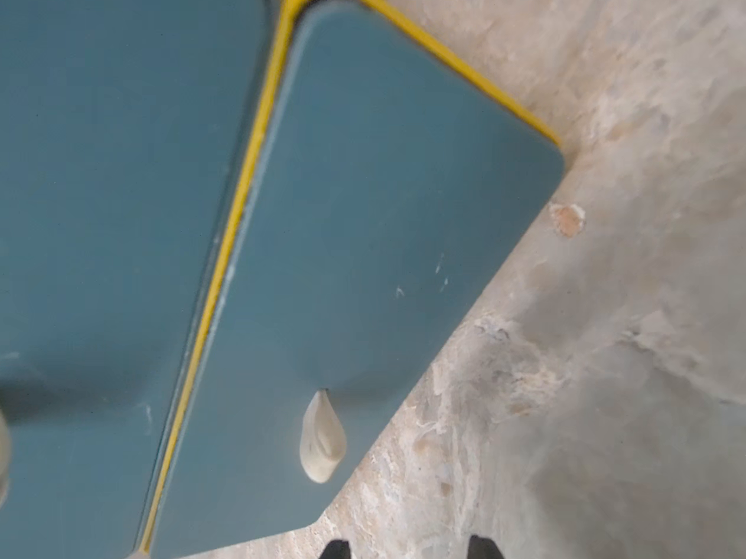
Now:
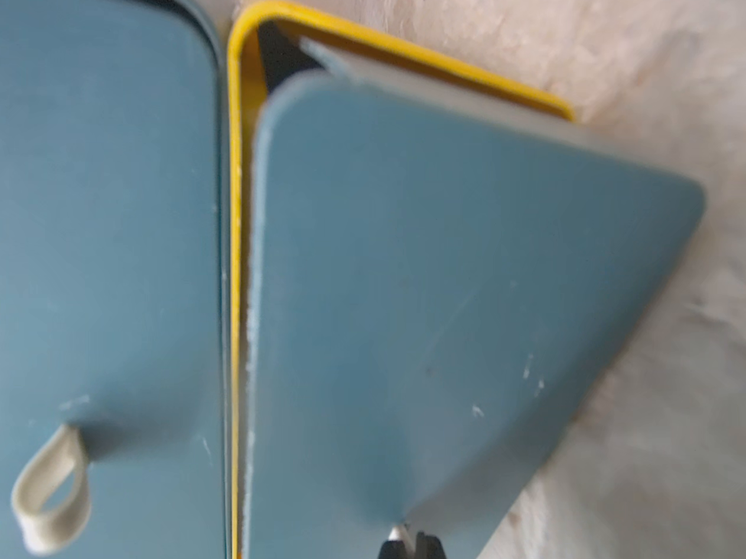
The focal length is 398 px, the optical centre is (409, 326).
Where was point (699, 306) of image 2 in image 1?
[634, 335]
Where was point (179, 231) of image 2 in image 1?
[178, 188]
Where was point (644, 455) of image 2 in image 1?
[572, 445]
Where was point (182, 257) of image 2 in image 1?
[174, 216]
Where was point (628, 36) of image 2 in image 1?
[610, 94]
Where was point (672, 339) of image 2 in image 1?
[609, 356]
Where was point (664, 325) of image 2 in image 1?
[604, 344]
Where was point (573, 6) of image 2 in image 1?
[564, 44]
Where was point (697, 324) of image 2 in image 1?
[631, 349]
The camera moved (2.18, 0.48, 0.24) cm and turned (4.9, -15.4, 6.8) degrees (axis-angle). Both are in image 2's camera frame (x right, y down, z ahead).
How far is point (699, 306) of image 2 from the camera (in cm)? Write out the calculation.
Same point in image 1: (634, 335)
Lens distortion: small
With the camera's turn undone = (634, 335) rotated by (-4.9, 15.4, -6.8) degrees = (808, 335)
Disparity in x = 808 - 699 = 109 px
Pixels from centre = 808 - 409 = 399 px
Depth = (focal length * move right - pixels from centre * move ahead) / disparity = (398 * 2.18 - 399 * 0.24) / 109 = (867.64 - 95.76) / 109 = 771.88 / 109 = 7.1 cm
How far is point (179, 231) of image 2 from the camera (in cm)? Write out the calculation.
Same point in image 1: (178, 188)
Lens distortion: small, but non-square pixels can throw off triangulation
Depth by eye ~ 7.5 cm
